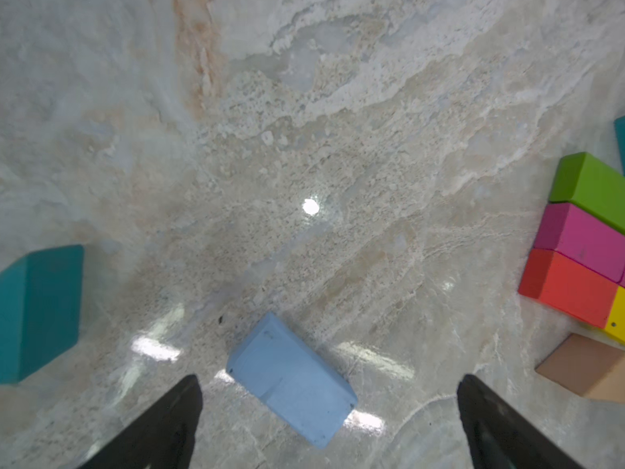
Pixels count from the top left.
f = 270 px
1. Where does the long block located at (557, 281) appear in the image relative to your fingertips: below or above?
Above.
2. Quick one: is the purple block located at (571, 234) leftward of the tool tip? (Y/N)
N.
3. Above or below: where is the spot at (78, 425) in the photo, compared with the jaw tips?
Below.
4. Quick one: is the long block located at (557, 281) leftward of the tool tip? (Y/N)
N.
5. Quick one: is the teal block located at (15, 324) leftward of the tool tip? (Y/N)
Y.
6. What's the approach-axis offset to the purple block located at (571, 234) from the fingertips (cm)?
8.2cm.
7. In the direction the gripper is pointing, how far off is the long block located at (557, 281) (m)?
0.070m.
